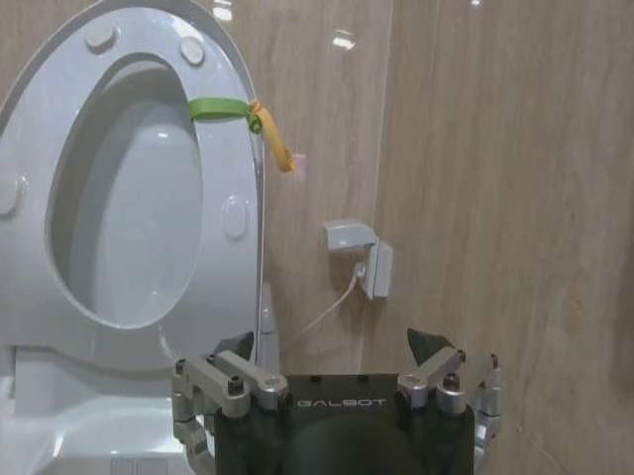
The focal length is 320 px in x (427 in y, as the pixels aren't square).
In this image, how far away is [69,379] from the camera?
1.521 feet

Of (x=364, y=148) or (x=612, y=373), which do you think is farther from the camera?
(x=364, y=148)

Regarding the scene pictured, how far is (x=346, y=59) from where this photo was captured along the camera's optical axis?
2.696 feet

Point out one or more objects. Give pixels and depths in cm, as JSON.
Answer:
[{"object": "raised lid", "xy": [130, 228], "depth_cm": 50.8}]

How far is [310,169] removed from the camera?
83.4 cm

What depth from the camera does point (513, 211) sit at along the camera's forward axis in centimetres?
40.3

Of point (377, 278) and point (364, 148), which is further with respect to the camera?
point (364, 148)

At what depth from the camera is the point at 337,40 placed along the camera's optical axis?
32.00 inches

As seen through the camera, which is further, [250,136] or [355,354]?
[355,354]

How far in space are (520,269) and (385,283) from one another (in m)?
0.37

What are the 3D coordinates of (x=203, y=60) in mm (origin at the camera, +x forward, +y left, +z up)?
(475, 173, 203)

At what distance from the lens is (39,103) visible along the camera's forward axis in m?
0.43

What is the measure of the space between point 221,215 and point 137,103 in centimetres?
20.7

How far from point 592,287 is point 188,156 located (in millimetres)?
546

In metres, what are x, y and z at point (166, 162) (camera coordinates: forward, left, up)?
(0.521, 0.249, 0.097)

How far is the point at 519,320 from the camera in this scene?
0.38m

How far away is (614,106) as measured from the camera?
0.967 ft

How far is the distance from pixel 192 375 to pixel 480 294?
42.1 centimetres
